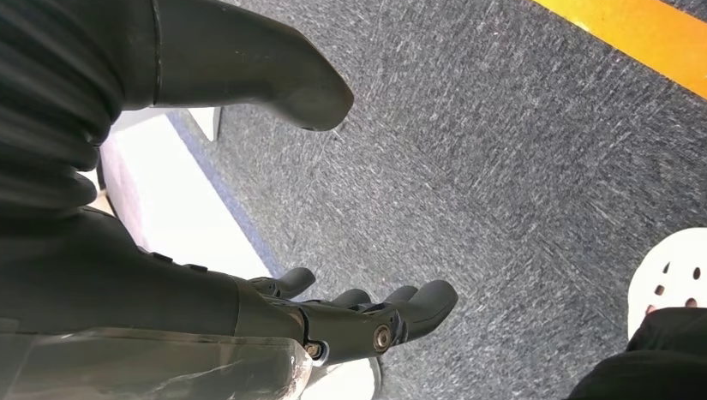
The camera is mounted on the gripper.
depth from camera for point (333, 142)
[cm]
88.8 centimeters

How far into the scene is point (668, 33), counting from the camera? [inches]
16.8 inches

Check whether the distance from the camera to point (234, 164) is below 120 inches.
yes

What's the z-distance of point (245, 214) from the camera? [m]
1.325 meters

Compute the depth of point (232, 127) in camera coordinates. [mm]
1232 millimeters

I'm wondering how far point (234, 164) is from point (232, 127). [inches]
5.3 inches

